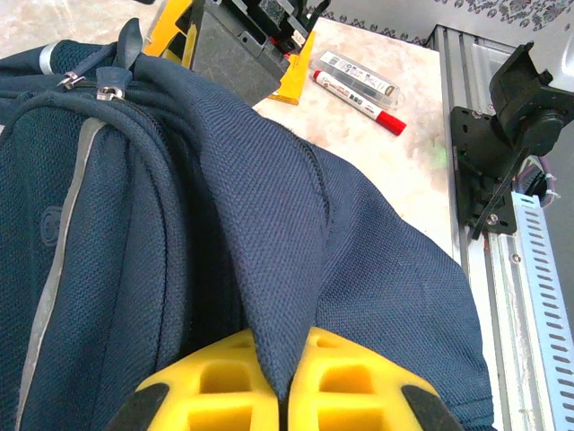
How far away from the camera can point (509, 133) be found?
36.8cm

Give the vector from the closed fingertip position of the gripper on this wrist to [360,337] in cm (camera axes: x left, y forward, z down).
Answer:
(-2.2, 0.5, -0.1)

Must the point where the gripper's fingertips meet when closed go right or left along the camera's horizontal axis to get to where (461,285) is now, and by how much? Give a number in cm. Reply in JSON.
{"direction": "right", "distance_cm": 5.9}

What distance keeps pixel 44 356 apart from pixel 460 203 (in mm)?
437

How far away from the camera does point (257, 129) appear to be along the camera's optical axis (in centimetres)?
8.1

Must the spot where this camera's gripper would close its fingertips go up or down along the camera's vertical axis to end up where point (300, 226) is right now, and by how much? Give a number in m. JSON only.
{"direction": "up", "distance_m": 0.032}

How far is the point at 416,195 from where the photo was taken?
0.424 meters

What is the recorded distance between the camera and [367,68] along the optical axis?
0.500 meters

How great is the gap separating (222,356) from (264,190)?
36mm

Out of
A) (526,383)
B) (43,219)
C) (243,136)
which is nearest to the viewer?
(243,136)

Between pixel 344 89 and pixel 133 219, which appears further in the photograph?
pixel 344 89

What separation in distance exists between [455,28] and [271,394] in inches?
28.96

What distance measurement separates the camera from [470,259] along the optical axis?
15.47 inches

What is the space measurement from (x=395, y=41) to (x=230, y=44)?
478mm

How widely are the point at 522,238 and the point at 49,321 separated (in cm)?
48.0

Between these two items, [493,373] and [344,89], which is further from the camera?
[344,89]

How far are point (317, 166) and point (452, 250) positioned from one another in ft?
1.180

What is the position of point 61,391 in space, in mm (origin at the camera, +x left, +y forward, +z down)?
(57, 91, 45)

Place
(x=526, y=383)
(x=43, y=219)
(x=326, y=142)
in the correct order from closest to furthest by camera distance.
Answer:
(x=43, y=219)
(x=526, y=383)
(x=326, y=142)

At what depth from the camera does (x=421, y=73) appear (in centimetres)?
54.8

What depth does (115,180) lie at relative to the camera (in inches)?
3.64

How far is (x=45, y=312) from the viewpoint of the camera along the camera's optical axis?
0.319ft

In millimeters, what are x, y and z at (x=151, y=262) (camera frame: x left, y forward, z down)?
(30, 81, 10)

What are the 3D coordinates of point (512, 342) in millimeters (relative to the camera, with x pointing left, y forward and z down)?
(-233, 351, 125)

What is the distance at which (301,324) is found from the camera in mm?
70

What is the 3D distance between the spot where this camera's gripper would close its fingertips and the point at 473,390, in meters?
0.062
